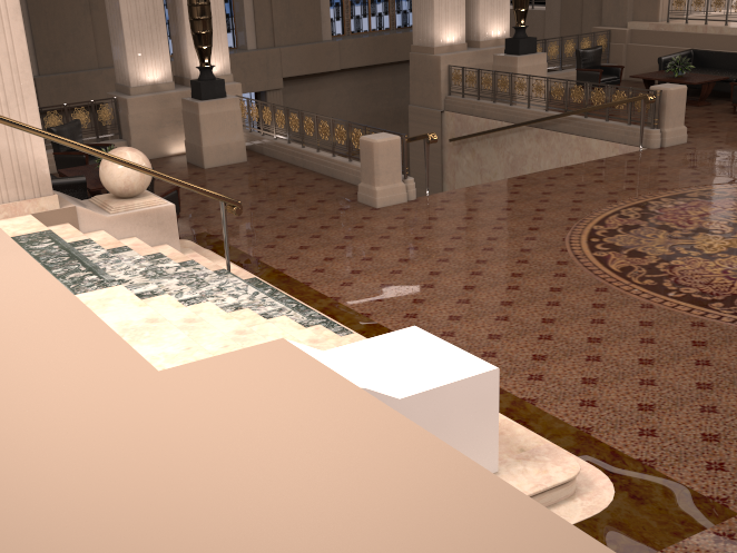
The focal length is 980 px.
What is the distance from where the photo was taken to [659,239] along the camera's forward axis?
33.9 ft

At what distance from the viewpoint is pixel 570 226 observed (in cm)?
1092

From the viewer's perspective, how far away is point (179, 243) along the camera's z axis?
31.2ft

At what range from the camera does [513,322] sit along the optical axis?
27.3 ft

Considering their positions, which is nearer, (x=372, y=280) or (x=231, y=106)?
(x=372, y=280)

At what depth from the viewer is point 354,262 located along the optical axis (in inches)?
397

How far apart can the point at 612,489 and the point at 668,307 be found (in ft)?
10.3

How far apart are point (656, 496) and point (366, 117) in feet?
69.9

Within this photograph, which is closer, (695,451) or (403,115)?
(695,451)

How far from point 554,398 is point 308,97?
19.2m

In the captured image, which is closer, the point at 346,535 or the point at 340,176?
the point at 346,535

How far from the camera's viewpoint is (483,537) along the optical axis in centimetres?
363

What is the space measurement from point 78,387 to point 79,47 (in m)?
17.9

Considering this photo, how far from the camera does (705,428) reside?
21.0ft

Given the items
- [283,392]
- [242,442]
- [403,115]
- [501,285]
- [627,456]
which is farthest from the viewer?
[403,115]

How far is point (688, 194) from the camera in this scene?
11987mm

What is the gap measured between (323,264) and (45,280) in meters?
3.71

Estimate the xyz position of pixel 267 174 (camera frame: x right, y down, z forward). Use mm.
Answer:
(-1444, -1449, 14150)

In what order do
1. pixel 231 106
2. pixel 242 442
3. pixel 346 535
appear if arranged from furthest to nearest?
1. pixel 231 106
2. pixel 242 442
3. pixel 346 535

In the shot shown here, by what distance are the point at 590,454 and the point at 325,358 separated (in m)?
1.87

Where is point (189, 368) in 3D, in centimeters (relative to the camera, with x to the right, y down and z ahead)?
(-97, 50, 525)

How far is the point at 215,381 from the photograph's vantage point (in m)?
5.08

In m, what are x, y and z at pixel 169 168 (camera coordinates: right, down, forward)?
(-3.00, -1.62, 14.87)
